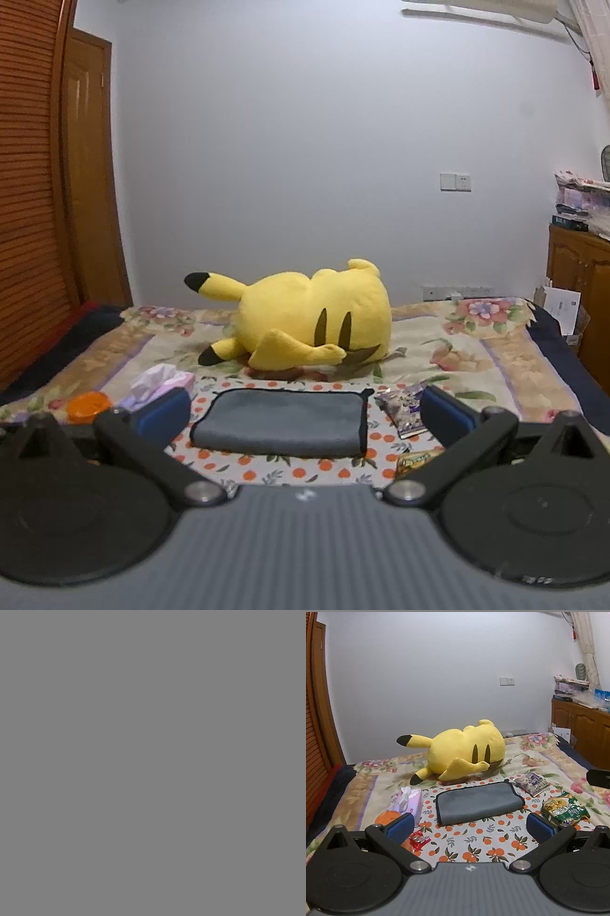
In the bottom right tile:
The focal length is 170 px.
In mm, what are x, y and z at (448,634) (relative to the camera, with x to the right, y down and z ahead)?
(-123, -1324, 1423)

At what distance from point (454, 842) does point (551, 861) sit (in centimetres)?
45.9

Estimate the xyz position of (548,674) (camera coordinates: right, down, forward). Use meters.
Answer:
(1.054, -1.088, 1.672)

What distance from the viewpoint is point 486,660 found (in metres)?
1.580

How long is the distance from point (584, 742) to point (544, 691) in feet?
2.582

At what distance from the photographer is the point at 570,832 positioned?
7.8 cm

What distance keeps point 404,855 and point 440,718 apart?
1819mm

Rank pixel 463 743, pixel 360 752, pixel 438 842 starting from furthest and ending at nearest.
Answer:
pixel 360 752, pixel 463 743, pixel 438 842

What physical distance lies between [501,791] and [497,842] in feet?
0.780

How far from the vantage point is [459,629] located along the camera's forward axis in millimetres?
1403

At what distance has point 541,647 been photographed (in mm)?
1525

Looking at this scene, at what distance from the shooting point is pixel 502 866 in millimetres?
57

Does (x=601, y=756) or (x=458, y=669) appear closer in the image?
(x=601, y=756)

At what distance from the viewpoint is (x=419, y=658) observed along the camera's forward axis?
4.908 feet

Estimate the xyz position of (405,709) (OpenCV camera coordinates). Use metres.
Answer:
(-0.551, -0.567, 1.707)

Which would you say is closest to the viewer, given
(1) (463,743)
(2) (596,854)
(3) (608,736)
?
(2) (596,854)

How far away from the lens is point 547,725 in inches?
76.93

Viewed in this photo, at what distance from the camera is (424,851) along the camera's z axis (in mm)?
447

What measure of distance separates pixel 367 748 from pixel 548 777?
1842mm

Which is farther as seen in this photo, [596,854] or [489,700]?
[489,700]

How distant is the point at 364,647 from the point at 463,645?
1.051m

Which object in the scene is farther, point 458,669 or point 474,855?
point 458,669

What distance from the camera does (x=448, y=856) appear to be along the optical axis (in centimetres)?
42.7
